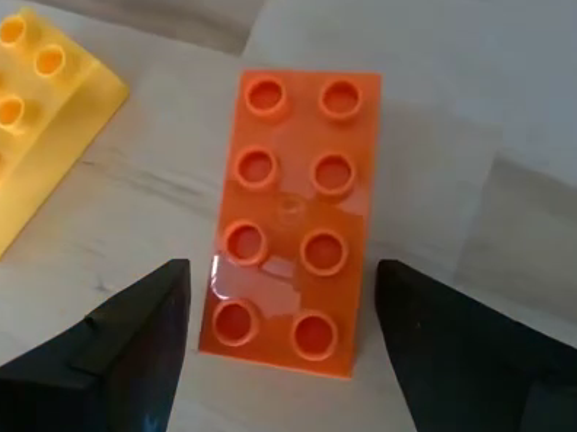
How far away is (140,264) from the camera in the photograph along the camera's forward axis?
0.121m

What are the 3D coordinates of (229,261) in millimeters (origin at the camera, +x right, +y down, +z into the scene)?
(-12, 9, 95)

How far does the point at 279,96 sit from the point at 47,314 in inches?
3.33

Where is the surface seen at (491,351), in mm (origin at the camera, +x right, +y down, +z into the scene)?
(28, 19, 69)

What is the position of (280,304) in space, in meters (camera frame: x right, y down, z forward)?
(-0.002, 0.017, 0.092)

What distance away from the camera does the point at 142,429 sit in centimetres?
7.2

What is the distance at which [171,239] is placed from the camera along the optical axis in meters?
0.121

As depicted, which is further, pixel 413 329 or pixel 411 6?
pixel 411 6

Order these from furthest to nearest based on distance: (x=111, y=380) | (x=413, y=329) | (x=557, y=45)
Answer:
(x=557, y=45)
(x=413, y=329)
(x=111, y=380)

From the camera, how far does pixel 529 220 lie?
109 millimetres

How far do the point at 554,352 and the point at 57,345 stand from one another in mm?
69

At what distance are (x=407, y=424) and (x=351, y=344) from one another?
3.0 centimetres

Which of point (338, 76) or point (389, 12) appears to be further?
point (389, 12)

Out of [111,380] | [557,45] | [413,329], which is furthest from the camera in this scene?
[557,45]

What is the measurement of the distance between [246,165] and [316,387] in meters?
0.053

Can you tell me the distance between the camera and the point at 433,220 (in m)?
0.112

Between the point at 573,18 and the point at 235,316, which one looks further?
the point at 573,18

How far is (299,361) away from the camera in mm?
91

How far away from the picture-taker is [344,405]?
0.108 m

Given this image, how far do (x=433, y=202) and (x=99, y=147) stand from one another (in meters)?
0.090

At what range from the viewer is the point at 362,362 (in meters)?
0.109

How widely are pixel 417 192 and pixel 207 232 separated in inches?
2.05

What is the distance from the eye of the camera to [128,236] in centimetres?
12.3
